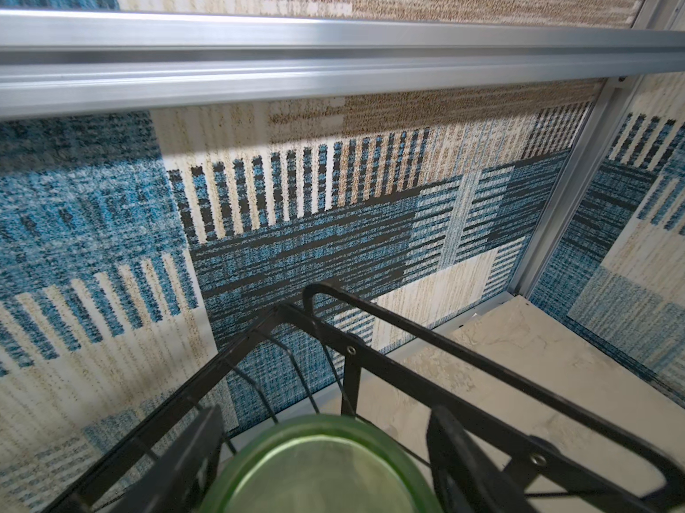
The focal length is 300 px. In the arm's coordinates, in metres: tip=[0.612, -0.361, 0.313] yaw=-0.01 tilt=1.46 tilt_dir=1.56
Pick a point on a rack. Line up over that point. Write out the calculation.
Rack: at (538, 459)
Going straight down, the gripper lands at: (326, 424)
Error right in the image ≈ 0.095 m
Error up in the image ≈ 0.012 m (as if seen from straight overhead; perspective puts the point's pixel below the landing spot)
Image right, in the arm's axes = (cos(yaw), sin(yaw)) = (cos(-0.01), sin(-0.01)) = (1.000, -0.010)
Image up, in the arm's axes = (-sin(yaw), cos(yaw)) = (0.010, 1.000)
Move = error right * image right + error up * image up = 0.095 * (1.000, -0.010) + 0.012 * (0.010, 1.000) = (0.095, 0.011) m
Target = tip + move = (0.612, -0.361) + (0.095, 0.011) = (0.707, -0.350) m
Length of the move = sqrt(0.095^2 + 0.011^2) = 0.096 m
Already lined up (within 0.02 m)? 0.096 >= 0.02, so no
